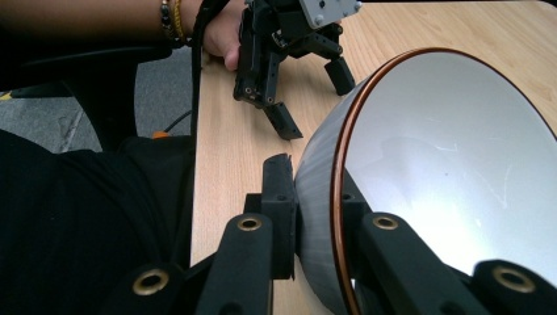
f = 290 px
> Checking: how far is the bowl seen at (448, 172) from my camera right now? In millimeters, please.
125
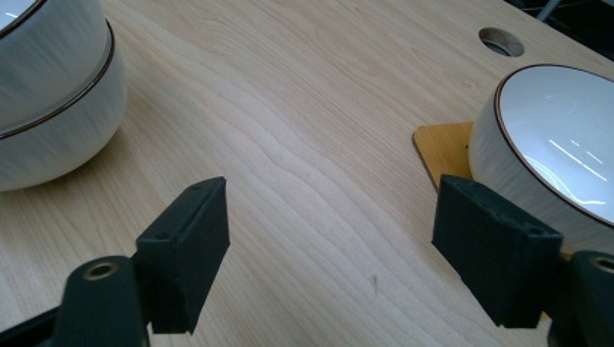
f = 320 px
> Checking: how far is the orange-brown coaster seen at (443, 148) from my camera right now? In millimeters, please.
229
